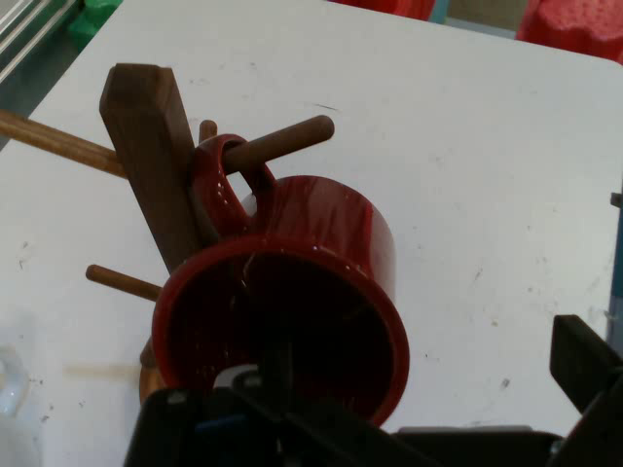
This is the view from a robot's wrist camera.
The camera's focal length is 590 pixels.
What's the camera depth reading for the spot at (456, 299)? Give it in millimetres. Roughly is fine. About 502 millimeters
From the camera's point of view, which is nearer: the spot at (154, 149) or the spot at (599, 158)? The spot at (154, 149)
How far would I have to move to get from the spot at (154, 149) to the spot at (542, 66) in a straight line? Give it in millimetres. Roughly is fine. About 556 millimeters
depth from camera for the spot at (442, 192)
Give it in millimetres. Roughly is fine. About 564 millimeters
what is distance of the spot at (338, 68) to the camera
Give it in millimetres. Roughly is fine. About 659 millimeters
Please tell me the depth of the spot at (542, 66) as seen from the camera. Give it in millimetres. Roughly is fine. About 650 millimeters
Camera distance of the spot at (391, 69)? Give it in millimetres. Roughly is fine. About 656 millimeters
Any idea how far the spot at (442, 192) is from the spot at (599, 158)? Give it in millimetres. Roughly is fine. About 160 millimeters
